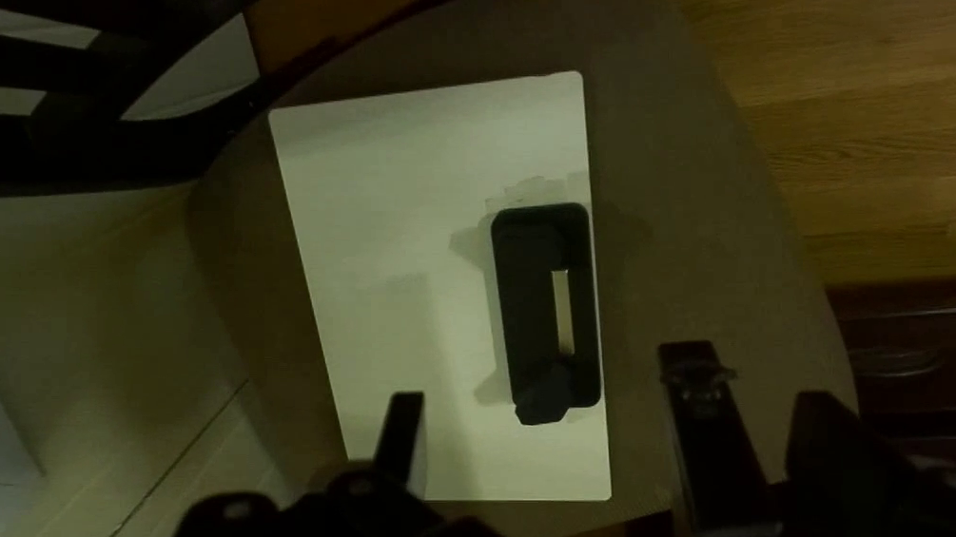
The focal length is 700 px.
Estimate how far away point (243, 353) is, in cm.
53.6
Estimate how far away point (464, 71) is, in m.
0.411
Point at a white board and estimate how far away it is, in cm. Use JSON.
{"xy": [382, 221], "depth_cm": 45.0}
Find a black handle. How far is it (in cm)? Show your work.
Position in the image: (525, 287)
Edges: (537, 206), (559, 420)
Apparent size = √((559 - 537)² + (420 - 206)²) = 215 px
Actual size ≈ 13.4 cm
Distance from the camera = focal length × actual size / apparent size = 700 × 13.4 / 215 = 43.6 cm
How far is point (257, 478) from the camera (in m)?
0.798
